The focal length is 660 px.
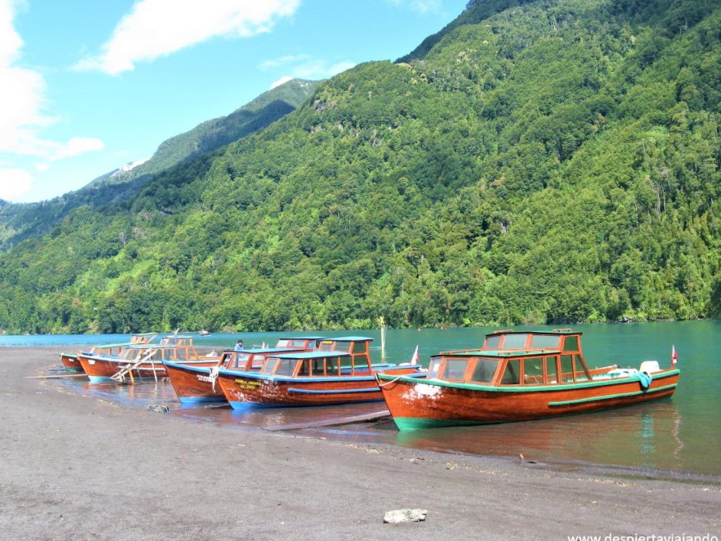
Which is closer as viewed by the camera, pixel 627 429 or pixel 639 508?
pixel 639 508

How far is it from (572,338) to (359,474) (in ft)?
54.6

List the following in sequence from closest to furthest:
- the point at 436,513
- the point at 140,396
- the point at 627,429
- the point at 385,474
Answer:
1. the point at 436,513
2. the point at 385,474
3. the point at 627,429
4. the point at 140,396

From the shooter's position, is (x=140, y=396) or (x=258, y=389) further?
(x=140, y=396)

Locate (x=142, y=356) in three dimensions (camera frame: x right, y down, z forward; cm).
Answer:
(-1885, 745, 5710)

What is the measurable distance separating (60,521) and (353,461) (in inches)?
348

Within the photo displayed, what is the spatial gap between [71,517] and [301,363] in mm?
22664

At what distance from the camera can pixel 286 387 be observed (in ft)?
113

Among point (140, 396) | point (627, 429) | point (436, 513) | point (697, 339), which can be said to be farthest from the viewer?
point (697, 339)

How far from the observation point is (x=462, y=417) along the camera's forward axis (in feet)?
87.2

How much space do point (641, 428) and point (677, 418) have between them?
3283 millimetres

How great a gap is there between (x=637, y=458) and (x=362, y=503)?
10.9m

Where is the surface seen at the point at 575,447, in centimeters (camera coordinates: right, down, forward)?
(745, 612, 2265)

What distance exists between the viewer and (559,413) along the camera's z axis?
28.7 metres

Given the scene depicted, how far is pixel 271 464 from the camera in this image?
723 inches

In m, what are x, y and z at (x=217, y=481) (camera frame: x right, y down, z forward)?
(-3.46, 5.12, 15.97)

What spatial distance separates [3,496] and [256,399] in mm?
20592

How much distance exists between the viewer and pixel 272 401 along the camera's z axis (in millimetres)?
34646

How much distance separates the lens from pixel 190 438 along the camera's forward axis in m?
23.2

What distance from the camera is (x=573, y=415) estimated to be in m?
29.3

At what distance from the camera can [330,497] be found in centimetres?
1445

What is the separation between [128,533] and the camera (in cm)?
1185

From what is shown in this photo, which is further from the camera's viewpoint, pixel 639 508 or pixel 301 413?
pixel 301 413
